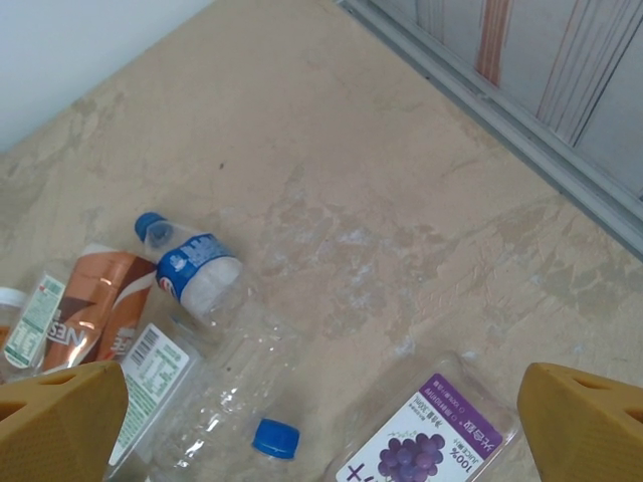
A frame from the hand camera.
**A person stands in front of the camera, facing it. Which of their hands, left or right, is farther from the blue label at (179, 263)?**
left

**Asked which side of the blue cap at (275, 437) the purple label at (452, 406) is on, which answer would be the truth, right or left?**
right

**Suppose the planner flips the frame vertically. Which side, right or left, holds the blue label at (179, 263)?**
left

**In this photo, which way should my eyes move to go from the blue cap at (275, 437) to the purple label at (452, 406), right or left?**
right

